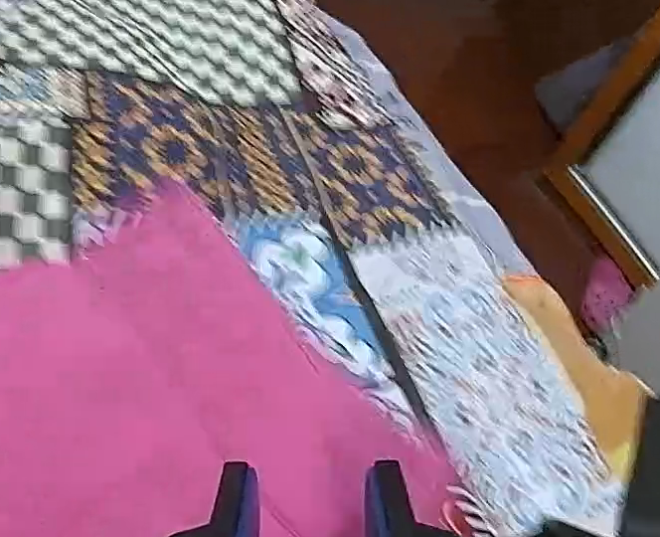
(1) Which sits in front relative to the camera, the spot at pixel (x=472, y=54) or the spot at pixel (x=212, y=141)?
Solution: the spot at pixel (x=212, y=141)
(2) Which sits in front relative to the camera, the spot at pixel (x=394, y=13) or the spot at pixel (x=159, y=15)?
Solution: the spot at pixel (x=159, y=15)
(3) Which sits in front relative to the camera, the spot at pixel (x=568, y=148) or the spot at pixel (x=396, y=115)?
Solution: the spot at pixel (x=396, y=115)
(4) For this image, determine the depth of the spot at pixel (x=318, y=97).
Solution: 51.4 centimetres
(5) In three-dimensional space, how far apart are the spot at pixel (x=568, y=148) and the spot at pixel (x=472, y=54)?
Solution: 63.6 centimetres
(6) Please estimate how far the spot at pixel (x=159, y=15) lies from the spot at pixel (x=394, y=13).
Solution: 158.3 centimetres
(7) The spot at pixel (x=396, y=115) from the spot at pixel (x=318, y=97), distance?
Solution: 7.9 centimetres
